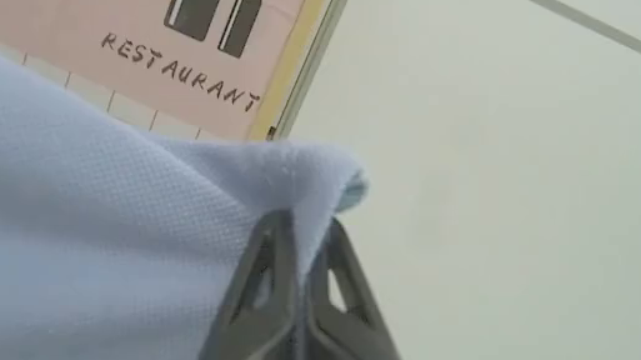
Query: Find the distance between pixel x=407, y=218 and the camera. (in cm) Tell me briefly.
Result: About 89.8 centimetres.
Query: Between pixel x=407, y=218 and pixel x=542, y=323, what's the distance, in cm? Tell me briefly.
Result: Straight line: 26.8 centimetres.
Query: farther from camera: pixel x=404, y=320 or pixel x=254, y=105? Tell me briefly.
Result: Looks like pixel x=404, y=320.
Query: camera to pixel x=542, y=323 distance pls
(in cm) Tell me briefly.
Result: The camera is 95.3 centimetres from pixel x=542, y=323.
